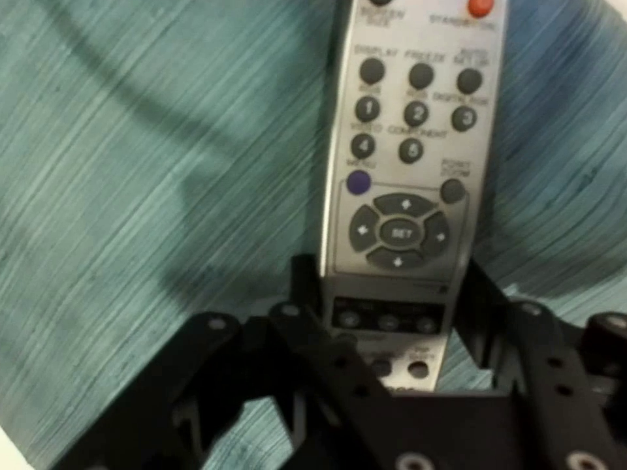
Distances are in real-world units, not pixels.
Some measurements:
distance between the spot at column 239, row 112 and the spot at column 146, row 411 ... 9.7cm.
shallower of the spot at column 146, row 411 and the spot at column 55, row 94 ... The spot at column 146, row 411.
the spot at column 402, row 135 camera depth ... 13.6cm.
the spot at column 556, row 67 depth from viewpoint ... 16.3cm.
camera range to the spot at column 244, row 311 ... 16.3cm.
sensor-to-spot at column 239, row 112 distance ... 15.1cm.
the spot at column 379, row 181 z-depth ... 13.9cm.
